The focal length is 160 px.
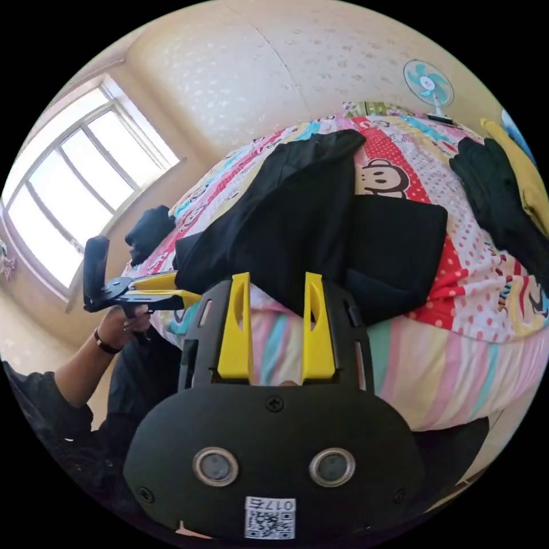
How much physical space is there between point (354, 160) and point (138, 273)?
2.870 feet

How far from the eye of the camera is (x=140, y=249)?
1.969 feet

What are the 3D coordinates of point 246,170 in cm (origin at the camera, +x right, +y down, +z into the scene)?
(-13.3, -49.0, 61.3)

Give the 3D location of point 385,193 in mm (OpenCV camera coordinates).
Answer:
(192, -152, 220)

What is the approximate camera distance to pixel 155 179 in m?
1.126

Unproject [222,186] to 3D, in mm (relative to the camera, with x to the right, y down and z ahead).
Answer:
(-248, -435, 646)

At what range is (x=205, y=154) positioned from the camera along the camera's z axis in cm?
141.9

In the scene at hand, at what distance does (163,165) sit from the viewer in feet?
4.069

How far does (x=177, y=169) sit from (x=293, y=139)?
1.333 meters

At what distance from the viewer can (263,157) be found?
24.63 inches

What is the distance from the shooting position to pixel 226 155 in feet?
4.595

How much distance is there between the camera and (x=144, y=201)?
3.563 ft

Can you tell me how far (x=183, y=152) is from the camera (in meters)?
1.256

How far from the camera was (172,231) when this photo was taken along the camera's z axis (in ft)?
2.134

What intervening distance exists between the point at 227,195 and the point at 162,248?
341mm
